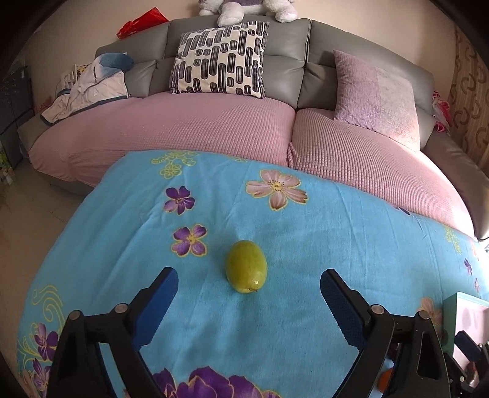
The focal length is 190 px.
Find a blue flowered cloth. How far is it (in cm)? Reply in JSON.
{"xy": [321, 245], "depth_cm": 20.9}
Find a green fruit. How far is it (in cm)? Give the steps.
Pixel: (246, 265)
Edges: (239, 241), (252, 292)
Apparent span = √((252 - 239)² + (292 - 241)²) = 53 px
Actual span ≈ 4.9 cm
Depth = focal length × actual span / apparent span = 190 × 4.9 / 53 = 17.6 cm
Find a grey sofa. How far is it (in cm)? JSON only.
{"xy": [306, 61], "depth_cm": 62.5}
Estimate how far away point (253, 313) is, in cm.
15.7
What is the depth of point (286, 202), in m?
0.248
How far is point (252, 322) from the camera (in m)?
0.151
